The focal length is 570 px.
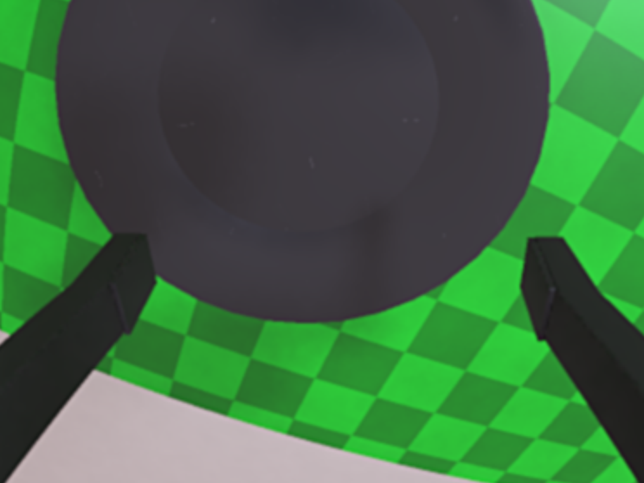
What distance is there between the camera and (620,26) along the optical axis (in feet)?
0.739

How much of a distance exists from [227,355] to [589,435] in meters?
0.258

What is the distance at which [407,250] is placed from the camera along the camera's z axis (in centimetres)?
28.0

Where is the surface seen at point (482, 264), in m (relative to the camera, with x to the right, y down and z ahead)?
(0.084, 0.012, 0.295)

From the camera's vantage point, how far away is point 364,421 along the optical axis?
1.184ft

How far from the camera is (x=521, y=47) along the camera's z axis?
0.222 metres

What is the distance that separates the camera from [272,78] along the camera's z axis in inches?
9.76

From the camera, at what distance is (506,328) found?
1.036 ft

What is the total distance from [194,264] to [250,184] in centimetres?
5.1

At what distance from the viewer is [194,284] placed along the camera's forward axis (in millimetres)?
293

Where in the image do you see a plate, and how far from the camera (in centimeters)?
(303,106), 25.4 centimeters

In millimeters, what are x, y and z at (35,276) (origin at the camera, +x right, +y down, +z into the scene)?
(-174, 21, 318)

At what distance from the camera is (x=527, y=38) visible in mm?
219
